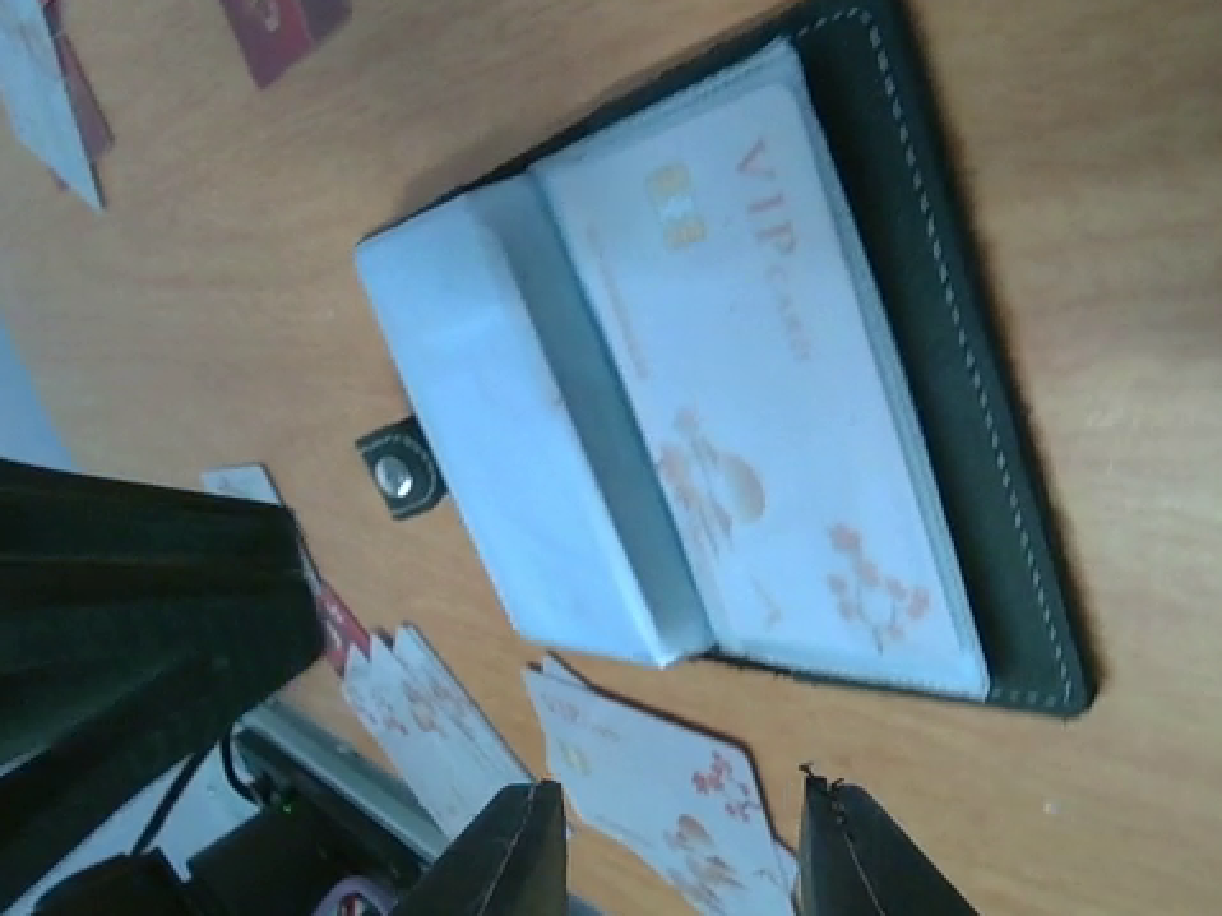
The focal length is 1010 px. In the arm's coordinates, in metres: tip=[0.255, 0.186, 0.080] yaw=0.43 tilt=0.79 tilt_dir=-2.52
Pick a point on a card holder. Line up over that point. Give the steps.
Card holder: at (850, 29)
Spot straight below the gripper: (1030, 540)
Gap right in the picture ≈ -0.034 m
Gap up in the picture ≈ 0.060 m
Picture right, in the arm's axes = (cos(yaw), sin(yaw)) = (cos(0.43), sin(0.43)) = (0.909, 0.417)
Picture up, in the arm's axes = (-sin(yaw), cos(yaw)) = (-0.417, 0.909)
Move = gap right × picture right + gap up × picture up = -0.034 × (0.909, 0.417) + 0.060 × (-0.417, 0.909) = (-0.056, 0.040) m
New position = tip + move = (0.255, 0.186) + (-0.056, 0.040) = (0.199, 0.226) m
Length of the move = √((-0.056)² + 0.040²) = 0.069 m
Lined up before moving (within 0.02 m)? 0.069 ≥ 0.02, so no
